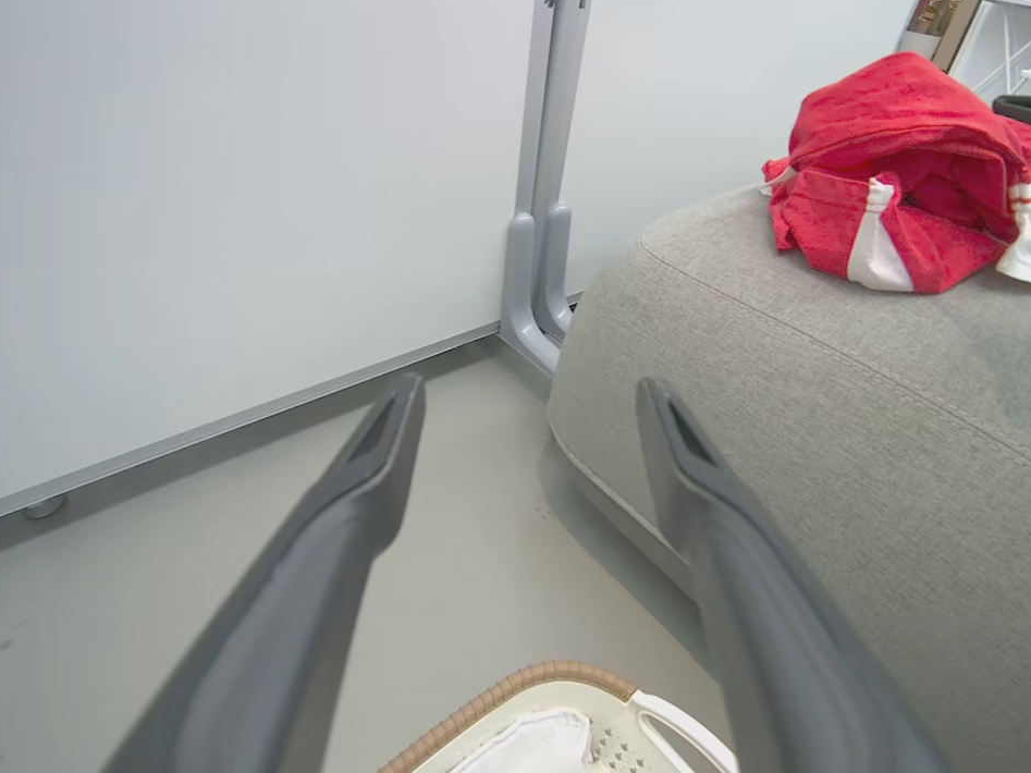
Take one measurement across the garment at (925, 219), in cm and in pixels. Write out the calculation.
True span ~ 12.7 cm
Opposite edges: (884, 288), (992, 111)
Apparent span = sqrt((992 - 884)**2 + (288 - 111)**2) = 207 px
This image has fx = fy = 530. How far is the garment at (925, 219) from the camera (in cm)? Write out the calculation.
Distance = focal length * true span / apparent span = 530 * 12.7 / 207 = 32.5 cm
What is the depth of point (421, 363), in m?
0.828
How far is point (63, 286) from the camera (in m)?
0.425
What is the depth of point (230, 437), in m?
0.671
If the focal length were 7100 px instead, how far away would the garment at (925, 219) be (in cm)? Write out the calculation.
Distance = focal length * true span / apparent span = 7100 * 12.7 / 207 = 435.6 cm
